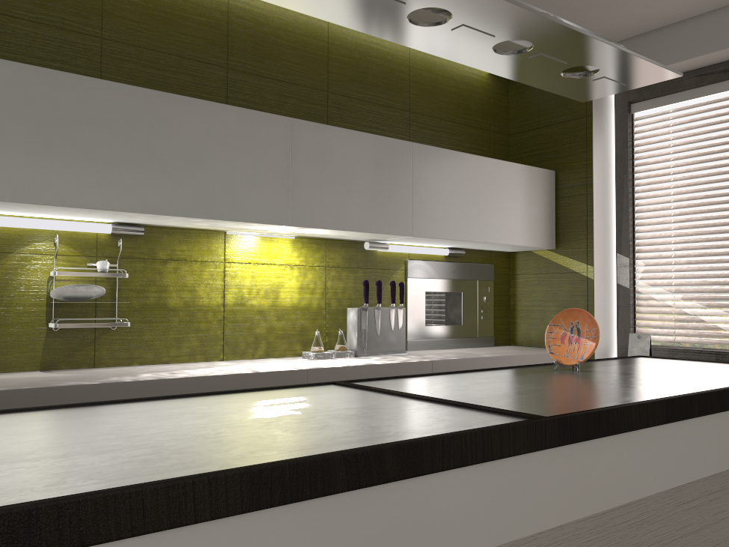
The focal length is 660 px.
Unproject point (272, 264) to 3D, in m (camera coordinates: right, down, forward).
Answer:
(-0.41, -0.04, 2.93)

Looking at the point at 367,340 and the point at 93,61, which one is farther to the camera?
the point at 367,340

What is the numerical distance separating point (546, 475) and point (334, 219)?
172 centimetres

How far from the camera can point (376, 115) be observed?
332 cm

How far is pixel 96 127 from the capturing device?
216 cm

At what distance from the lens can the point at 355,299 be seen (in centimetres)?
321

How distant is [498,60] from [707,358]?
83.5 inches

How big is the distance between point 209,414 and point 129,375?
1.14 metres

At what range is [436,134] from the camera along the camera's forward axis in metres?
3.58

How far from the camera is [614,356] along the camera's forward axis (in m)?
3.58

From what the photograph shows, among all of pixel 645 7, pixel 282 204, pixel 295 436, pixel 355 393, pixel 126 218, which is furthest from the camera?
pixel 645 7

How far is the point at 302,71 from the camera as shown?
3.06 m

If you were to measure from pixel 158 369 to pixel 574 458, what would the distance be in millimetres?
1643

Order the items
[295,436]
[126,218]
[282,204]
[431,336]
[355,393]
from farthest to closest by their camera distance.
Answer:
[431,336], [282,204], [126,218], [355,393], [295,436]

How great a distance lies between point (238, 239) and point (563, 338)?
1422 mm

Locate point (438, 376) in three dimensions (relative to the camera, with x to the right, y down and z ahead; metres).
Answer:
(0.21, 0.29, 1.87)

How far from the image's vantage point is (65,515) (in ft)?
2.25

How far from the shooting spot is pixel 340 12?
149 centimetres

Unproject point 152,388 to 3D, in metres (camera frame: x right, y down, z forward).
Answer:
(-0.68, 0.37, 2.12)

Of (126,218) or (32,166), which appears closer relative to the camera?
(32,166)

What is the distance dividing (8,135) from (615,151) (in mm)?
2904

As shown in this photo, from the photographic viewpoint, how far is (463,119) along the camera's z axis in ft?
12.2

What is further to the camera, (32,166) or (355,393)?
(32,166)
